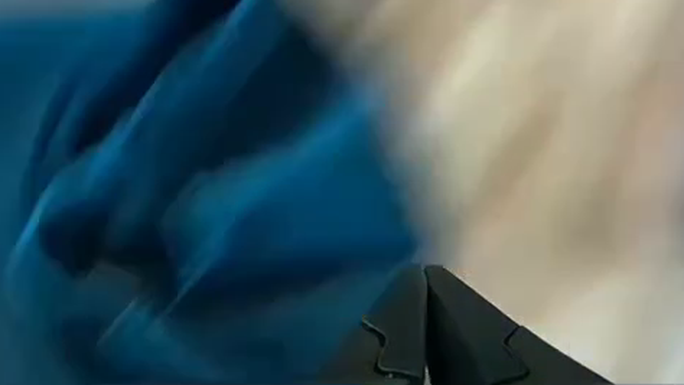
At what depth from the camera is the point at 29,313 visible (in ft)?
0.571

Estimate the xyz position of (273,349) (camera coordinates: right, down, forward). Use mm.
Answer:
(-27, 64, 191)

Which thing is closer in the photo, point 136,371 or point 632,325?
point 136,371

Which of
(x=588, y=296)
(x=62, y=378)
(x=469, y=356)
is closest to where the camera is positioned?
(x=469, y=356)

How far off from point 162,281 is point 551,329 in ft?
0.646

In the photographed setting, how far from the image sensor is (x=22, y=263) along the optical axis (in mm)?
176

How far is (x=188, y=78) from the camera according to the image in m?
0.200

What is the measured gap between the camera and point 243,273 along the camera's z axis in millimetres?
194

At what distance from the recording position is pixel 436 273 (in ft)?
0.322

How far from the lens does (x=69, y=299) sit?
0.178m

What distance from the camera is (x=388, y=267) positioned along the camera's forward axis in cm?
21.6

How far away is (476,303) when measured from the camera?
0.081 metres

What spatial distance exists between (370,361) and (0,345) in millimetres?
165

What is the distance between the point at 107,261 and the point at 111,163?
3.7 centimetres

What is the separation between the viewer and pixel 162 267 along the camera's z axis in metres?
0.189

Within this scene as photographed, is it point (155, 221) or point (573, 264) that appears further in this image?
point (573, 264)

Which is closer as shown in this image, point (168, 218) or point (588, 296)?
point (168, 218)

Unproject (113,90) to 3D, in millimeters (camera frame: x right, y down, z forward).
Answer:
(-89, -40, 194)

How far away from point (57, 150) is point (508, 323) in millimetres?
179

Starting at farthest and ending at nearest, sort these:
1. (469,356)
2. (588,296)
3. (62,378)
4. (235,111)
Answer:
(588,296), (235,111), (62,378), (469,356)

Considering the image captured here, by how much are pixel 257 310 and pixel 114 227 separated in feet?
0.207

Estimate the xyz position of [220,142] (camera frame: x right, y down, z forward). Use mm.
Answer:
(-51, -21, 204)
